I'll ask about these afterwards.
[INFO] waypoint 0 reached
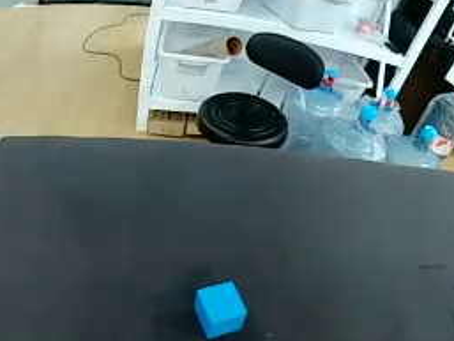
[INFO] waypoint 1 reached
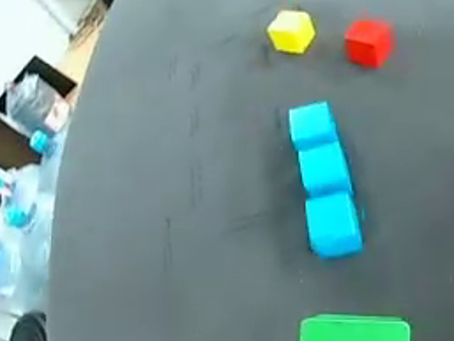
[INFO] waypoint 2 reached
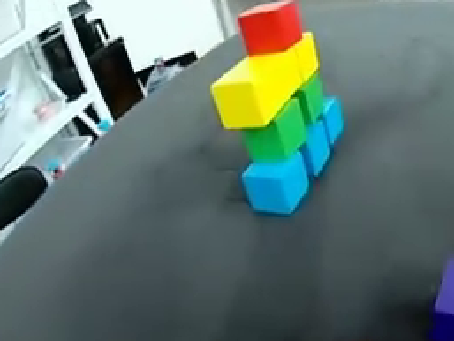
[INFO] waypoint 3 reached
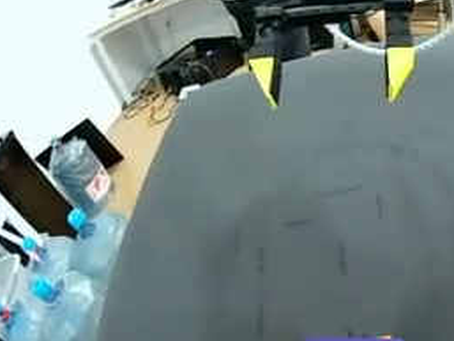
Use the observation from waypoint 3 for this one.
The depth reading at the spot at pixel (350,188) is 15.8 in.
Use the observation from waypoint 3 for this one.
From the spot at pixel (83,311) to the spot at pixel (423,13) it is 92.9 in.
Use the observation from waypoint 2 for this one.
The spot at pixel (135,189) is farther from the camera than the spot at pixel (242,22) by 4.5 in.
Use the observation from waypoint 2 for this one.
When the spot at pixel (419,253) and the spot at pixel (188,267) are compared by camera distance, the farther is the spot at pixel (188,267).
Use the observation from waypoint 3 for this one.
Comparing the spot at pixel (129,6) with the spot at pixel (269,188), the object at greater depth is the spot at pixel (129,6).
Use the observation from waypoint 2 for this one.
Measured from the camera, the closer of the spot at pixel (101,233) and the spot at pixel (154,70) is the spot at pixel (101,233).
